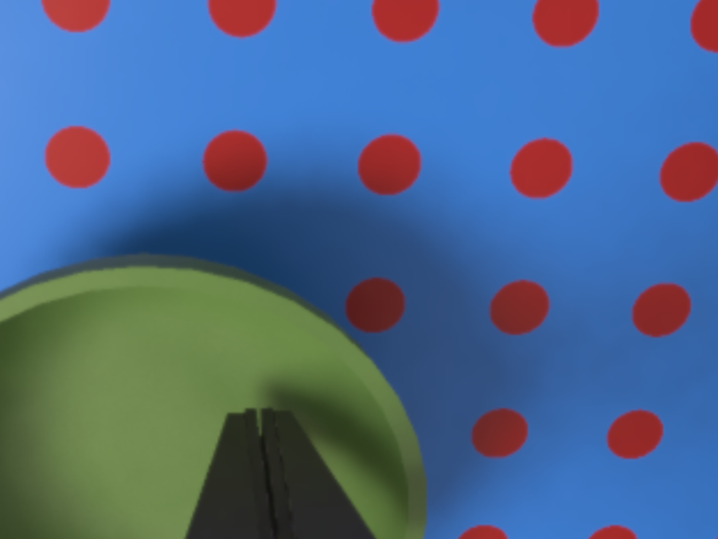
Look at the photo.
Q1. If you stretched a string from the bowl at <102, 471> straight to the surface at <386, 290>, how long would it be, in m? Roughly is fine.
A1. ~0.06 meters

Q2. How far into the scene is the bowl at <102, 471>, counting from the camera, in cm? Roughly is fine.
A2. ~17 centimeters

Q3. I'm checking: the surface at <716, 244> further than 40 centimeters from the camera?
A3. No

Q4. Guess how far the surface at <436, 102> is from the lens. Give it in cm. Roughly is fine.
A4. ~16 centimeters

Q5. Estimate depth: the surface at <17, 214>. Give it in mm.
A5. ~151 millimeters

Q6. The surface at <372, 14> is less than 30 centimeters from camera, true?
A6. Yes

